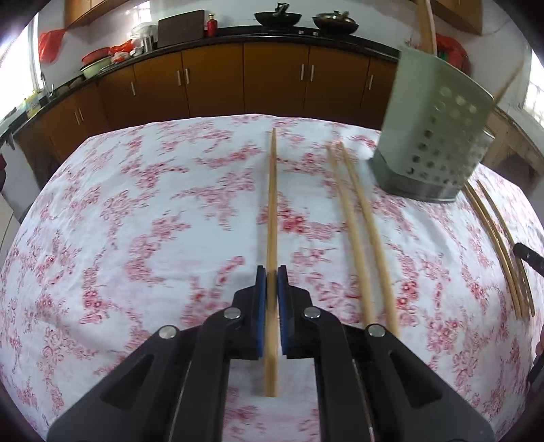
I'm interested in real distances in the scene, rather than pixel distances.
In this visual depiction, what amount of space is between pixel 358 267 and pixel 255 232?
7.7 cm

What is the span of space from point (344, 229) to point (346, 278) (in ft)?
0.139

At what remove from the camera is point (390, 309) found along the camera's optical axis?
11.3cm

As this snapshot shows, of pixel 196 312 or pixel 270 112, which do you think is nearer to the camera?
pixel 196 312

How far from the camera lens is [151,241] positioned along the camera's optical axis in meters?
0.141

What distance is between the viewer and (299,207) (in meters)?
0.169

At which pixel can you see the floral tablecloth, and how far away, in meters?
(136, 238), 0.142 meters

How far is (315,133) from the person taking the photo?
0.252m

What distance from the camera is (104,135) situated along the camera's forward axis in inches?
10.82

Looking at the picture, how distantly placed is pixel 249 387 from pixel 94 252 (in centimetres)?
15.9

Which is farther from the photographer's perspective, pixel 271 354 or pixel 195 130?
pixel 195 130

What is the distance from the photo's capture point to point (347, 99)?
1.102 meters

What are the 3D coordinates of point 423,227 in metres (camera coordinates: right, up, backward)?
(0.143, -0.006, -0.159)

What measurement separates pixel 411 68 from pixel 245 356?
22.2cm

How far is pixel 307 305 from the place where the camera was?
85 mm

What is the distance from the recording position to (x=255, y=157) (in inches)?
8.33

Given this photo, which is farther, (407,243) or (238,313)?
(407,243)

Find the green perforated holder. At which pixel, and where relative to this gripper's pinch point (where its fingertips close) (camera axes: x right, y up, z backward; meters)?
(435, 136), offset (0.143, 0.109, 0.003)

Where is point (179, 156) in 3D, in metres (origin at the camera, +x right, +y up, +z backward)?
(-0.104, 0.073, -0.212)
